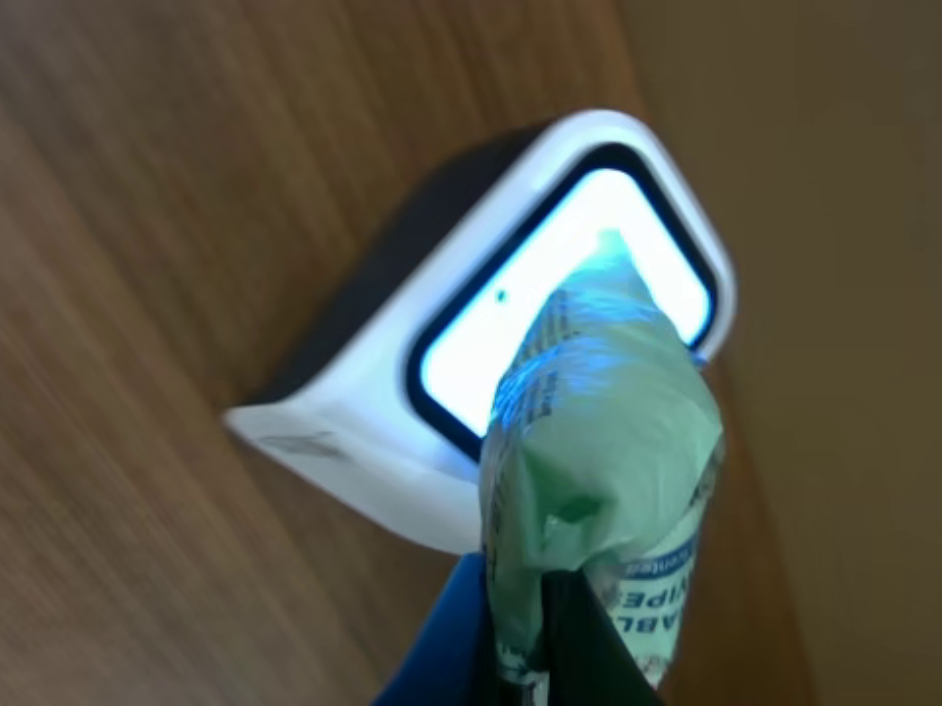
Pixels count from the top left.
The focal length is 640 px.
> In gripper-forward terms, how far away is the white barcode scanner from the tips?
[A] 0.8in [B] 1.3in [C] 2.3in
[C] 2.3in
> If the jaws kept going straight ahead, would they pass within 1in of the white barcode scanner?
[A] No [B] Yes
[A] No
